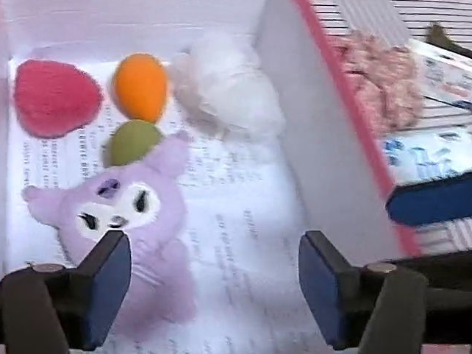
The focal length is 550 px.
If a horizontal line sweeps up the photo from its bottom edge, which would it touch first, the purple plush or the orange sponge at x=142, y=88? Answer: the purple plush
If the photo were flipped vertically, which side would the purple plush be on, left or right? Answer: left
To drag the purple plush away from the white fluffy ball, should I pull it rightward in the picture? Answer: no
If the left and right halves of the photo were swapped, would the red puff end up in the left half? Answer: no
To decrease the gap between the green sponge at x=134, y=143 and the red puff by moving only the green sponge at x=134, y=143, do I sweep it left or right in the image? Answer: left
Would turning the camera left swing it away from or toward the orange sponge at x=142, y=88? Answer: toward
